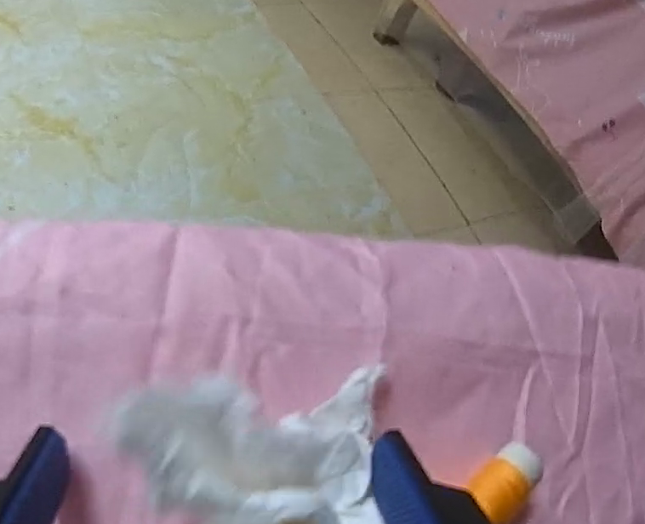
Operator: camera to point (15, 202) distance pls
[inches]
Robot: Approx. 38.2 inches
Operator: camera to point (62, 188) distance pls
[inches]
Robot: Approx. 40.3 inches
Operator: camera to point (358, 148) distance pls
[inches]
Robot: Approx. 53.8 inches
